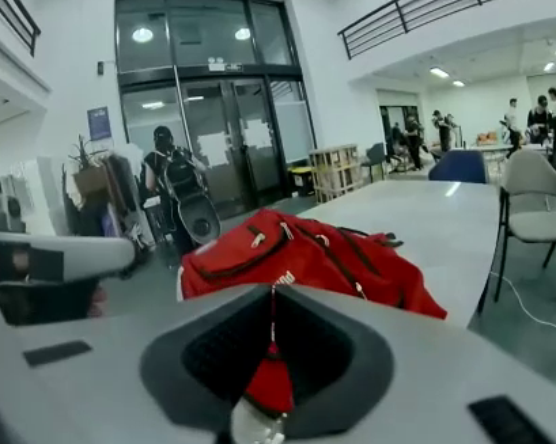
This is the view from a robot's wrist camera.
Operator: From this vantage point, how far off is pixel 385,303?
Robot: about 301 mm
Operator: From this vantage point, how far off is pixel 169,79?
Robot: about 2369 mm
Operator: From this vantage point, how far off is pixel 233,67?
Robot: about 2768 mm
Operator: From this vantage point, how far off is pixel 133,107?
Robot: about 2281 mm
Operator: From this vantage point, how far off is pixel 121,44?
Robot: about 1857 mm
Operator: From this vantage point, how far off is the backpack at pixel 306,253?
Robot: about 408 mm
